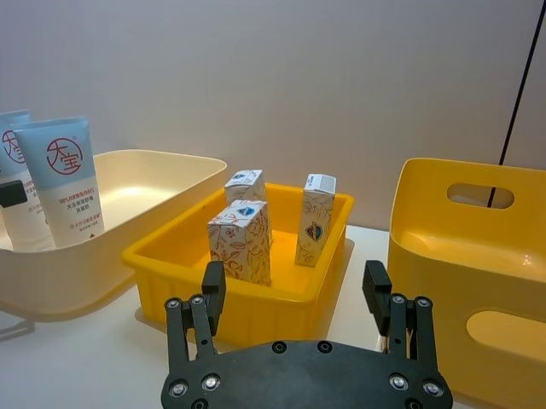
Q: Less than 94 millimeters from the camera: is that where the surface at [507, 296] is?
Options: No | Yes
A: No
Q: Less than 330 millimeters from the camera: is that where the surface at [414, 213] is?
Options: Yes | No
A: No
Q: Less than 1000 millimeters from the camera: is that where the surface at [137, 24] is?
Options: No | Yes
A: Yes
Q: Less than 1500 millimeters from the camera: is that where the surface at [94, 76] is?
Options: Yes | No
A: Yes
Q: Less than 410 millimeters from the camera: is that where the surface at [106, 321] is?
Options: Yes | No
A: Yes
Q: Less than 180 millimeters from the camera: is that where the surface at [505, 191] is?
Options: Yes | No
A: No
